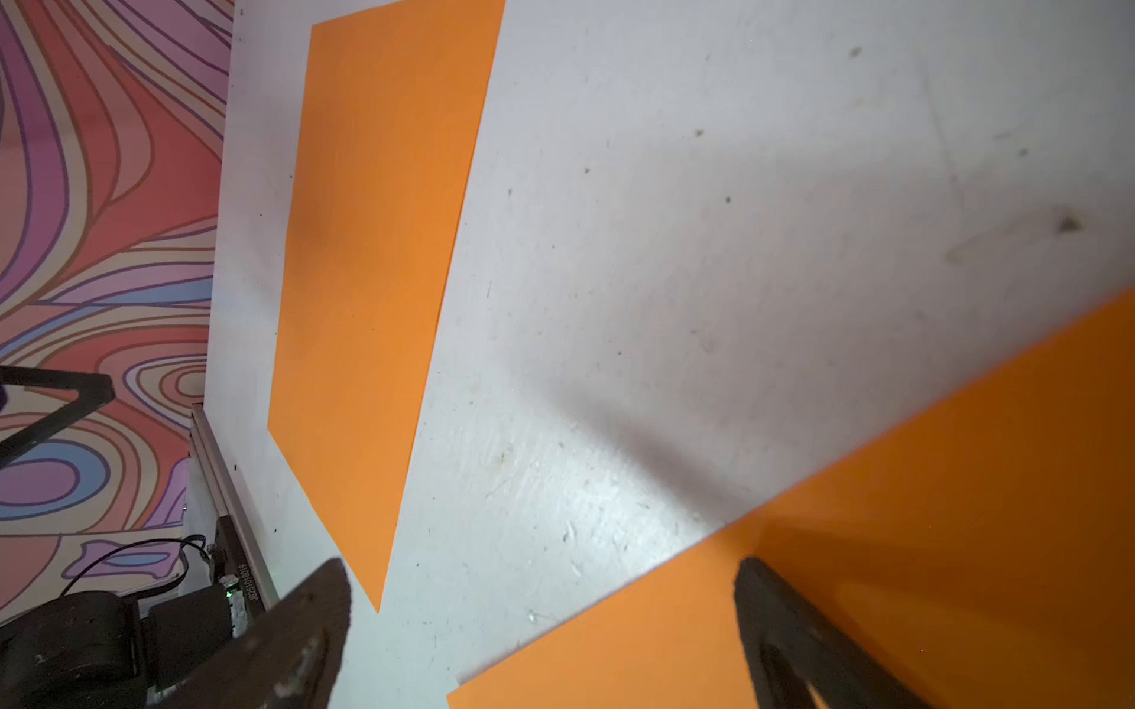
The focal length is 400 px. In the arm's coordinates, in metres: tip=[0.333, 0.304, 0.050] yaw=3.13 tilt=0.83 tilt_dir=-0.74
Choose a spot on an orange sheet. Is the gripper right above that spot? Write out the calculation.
Orange sheet: at (955, 542)
Going straight down, the gripper lands at: (628, 532)
Offset right in the image: about 0.074 m
Offset up in the image: about 0.016 m (measured in the arm's xy plane; from this camera angle, the point appears below the landing spot)
Image right, in the arm's axes = (cos(yaw), sin(yaw)) = (cos(3.13), sin(3.13)) = (-1.000, 0.012)
Image up, in the arm's axes = (-sin(yaw), cos(yaw)) = (-0.012, -1.000)
Move = offset right * image right + offset up * image up = 0.074 * (-1.000, 0.012) + 0.016 * (-0.012, -1.000) = (-0.074, -0.015) m
Target = tip + move = (0.333, 0.304) + (-0.074, -0.015) = (0.259, 0.289) m
Length of the move = sqrt((-0.074)^2 + (-0.015)^2) = 0.076 m
Lined up (within 0.02 m)? 0.076 >= 0.02, so no
